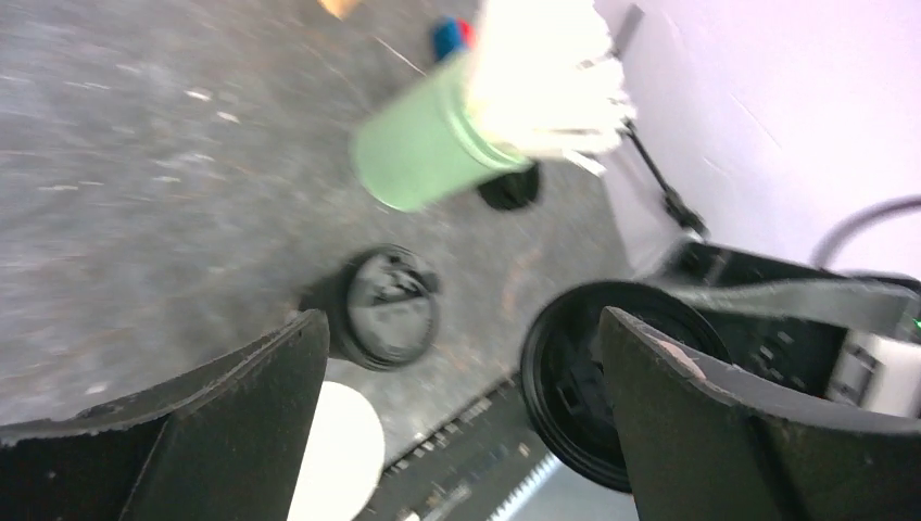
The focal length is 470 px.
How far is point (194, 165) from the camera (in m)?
0.360
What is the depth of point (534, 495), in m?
0.551
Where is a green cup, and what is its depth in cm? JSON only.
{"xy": [424, 156], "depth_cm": 40.2}
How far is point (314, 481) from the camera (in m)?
0.271
